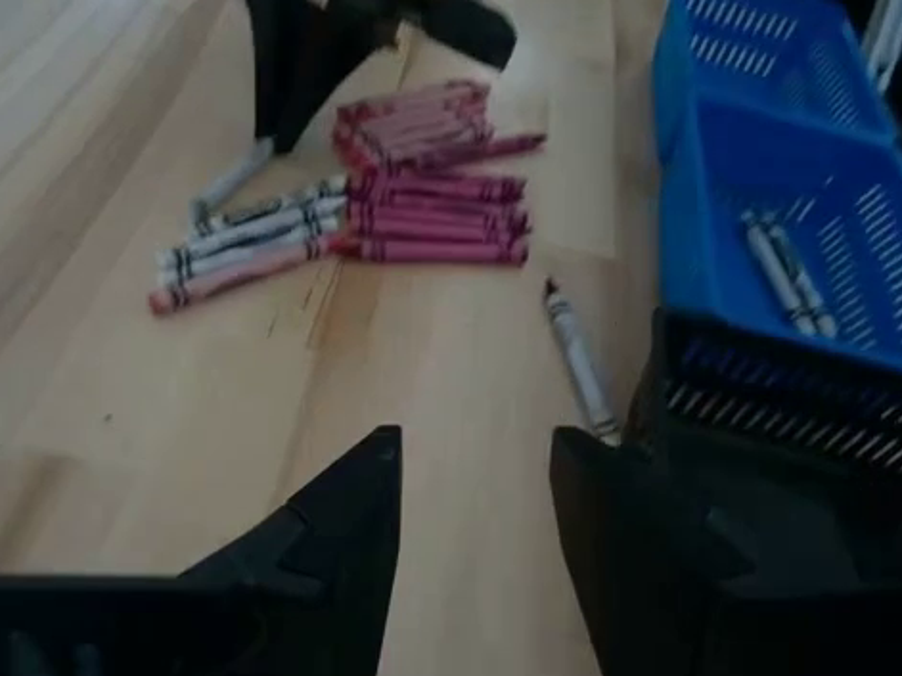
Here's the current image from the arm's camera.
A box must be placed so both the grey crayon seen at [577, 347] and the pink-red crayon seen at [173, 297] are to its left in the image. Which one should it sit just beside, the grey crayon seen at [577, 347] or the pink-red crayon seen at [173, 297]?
The grey crayon

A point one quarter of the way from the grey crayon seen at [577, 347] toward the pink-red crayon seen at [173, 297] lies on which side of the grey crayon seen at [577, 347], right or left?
Left

